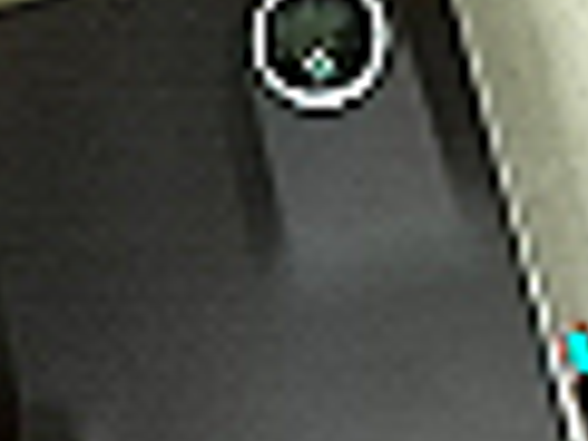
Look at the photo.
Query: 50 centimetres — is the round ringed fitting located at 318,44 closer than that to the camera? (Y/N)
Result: Y
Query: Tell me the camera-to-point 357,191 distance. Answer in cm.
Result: 35.5
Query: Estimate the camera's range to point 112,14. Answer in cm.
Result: 37.5
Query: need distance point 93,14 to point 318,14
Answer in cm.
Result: 10.5
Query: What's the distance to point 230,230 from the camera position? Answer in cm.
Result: 37.0
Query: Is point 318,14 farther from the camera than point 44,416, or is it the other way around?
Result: point 44,416
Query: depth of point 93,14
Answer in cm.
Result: 37.8
